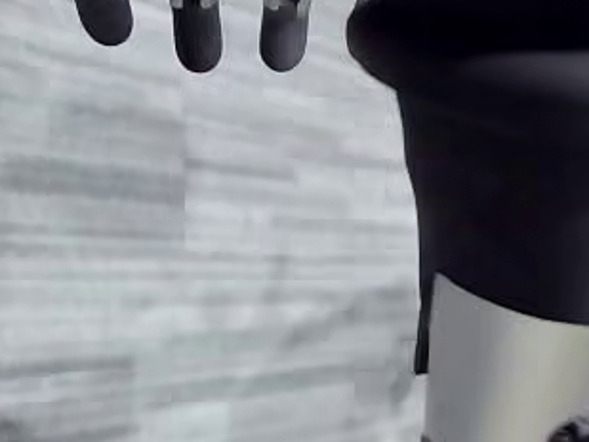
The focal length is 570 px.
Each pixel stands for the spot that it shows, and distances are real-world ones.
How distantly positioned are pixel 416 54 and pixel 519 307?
0.04 metres

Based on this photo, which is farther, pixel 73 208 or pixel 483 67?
pixel 73 208

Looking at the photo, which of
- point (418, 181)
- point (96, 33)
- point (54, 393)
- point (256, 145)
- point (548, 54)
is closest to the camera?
point (548, 54)

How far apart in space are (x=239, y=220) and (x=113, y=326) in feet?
0.63

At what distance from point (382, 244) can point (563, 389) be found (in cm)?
78.9

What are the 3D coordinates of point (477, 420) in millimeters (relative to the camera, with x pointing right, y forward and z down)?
(30, 99, 32)

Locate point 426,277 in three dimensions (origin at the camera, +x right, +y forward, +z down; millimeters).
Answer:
(23, 101, 9)

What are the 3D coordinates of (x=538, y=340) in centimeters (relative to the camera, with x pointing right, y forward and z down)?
(3.1, 7.6, 1.5)

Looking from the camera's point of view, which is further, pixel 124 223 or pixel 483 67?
pixel 124 223

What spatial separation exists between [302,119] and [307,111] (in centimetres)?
1.9

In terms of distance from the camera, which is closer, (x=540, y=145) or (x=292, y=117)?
(x=540, y=145)

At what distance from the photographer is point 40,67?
0.60 m

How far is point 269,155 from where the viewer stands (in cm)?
76.2

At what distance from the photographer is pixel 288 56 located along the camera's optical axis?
196 mm

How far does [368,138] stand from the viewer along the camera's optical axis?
88.0 cm

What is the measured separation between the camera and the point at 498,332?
8.0 cm

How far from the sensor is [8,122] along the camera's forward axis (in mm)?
573

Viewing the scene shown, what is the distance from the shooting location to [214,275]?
691 mm

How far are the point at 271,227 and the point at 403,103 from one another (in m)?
0.68

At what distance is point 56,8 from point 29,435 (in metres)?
0.43

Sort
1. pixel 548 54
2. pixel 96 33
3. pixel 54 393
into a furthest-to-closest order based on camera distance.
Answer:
pixel 54 393 > pixel 96 33 > pixel 548 54

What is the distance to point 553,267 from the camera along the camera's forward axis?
64 millimetres

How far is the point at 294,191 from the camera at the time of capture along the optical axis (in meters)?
0.78
